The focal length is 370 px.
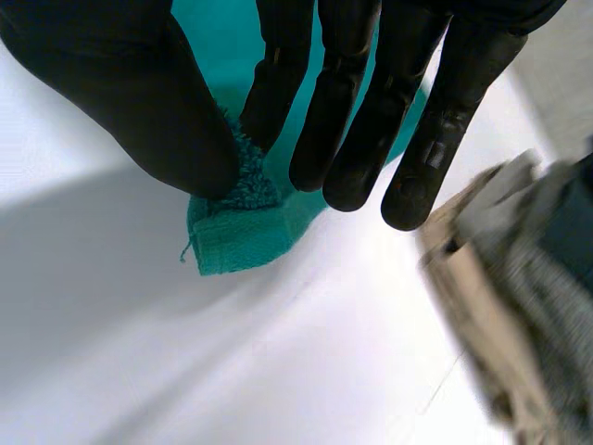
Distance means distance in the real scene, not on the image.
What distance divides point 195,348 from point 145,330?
0.091ft

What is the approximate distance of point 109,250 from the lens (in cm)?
18.8

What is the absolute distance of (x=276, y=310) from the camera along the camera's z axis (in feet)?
0.75

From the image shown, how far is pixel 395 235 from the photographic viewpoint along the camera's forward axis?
31.7 centimetres

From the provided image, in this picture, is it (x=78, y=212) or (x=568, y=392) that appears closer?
(x=78, y=212)

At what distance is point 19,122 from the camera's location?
0.18 metres

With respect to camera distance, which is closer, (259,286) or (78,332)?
(78,332)

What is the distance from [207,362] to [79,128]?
0.14 m

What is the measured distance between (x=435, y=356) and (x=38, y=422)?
0.27 m

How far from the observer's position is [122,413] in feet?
0.58

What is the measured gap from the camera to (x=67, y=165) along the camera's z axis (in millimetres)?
183

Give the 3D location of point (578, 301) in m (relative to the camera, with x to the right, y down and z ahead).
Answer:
(0.191, 0.055, 0.242)

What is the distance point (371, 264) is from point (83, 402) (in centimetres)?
20.5

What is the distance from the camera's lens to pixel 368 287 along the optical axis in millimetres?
279

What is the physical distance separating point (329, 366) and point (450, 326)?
0.14m

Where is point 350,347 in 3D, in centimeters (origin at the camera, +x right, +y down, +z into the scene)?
(4.0, 8.9, 25.4)

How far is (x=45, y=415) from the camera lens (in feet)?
0.54

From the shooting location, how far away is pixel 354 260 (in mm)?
279

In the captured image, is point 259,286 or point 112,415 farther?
point 259,286

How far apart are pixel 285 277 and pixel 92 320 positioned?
0.369 feet

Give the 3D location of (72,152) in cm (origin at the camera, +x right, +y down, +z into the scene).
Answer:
(-11.4, -3.5, 18.7)
